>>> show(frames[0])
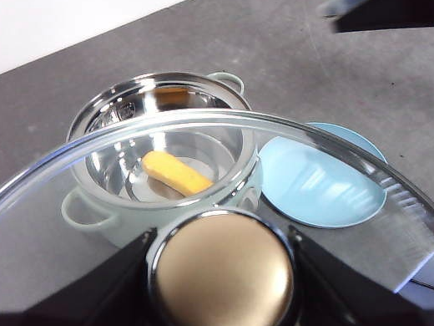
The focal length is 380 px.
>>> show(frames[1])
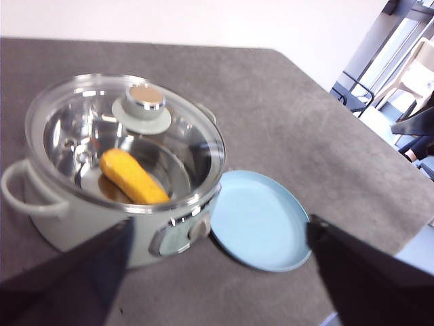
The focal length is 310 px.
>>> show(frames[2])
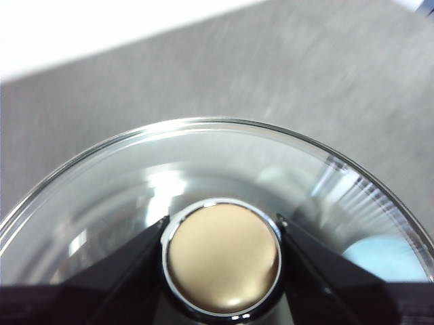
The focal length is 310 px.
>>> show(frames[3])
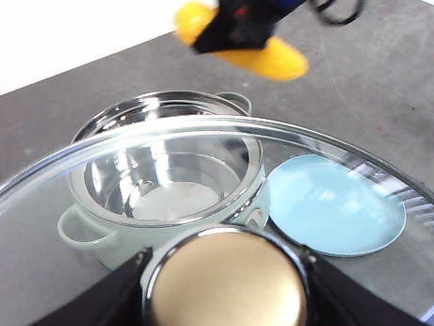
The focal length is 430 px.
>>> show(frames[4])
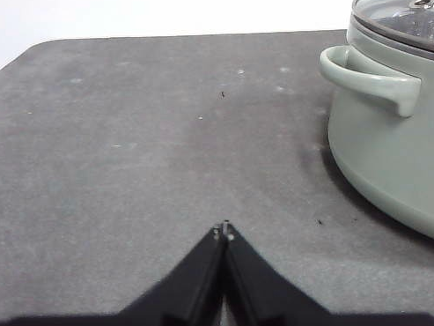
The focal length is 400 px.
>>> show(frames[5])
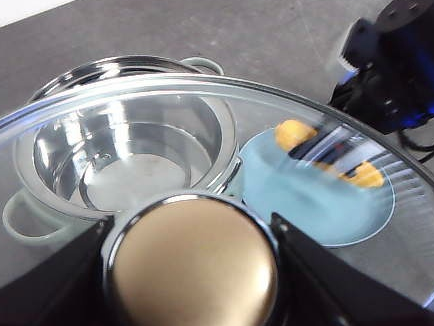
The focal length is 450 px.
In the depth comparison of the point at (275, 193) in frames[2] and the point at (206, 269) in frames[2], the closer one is the point at (206, 269) in frames[2].
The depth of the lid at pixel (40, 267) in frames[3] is five hundred fifty-nine millimetres.
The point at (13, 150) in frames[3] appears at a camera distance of seven hundred forty-five millimetres.
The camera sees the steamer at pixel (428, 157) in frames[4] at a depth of two hundred forty-one millimetres.
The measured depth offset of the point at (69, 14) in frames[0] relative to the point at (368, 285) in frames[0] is seven hundred twenty-nine millimetres.
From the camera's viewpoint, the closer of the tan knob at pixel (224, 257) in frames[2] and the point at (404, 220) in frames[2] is the tan knob at pixel (224, 257) in frames[2].
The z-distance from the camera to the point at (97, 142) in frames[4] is four hundred twenty-seven millimetres.
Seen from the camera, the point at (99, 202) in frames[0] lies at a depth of four hundred thirty millimetres.
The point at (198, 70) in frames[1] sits eight hundred fifty-five millimetres from the camera.
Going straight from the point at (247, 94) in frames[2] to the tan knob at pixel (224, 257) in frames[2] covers four hundred fifty-three millimetres.
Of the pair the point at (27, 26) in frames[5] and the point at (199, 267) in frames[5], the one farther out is the point at (27, 26) in frames[5].
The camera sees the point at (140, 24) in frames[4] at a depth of seven hundred forty-five millimetres.
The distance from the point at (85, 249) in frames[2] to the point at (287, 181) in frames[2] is one hundred sixteen millimetres.
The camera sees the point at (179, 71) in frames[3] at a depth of eight hundred eighty-four millimetres.
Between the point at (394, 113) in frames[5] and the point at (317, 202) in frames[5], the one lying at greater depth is the point at (317, 202) in frames[5].
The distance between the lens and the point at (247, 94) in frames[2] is five hundred twenty-two millimetres.
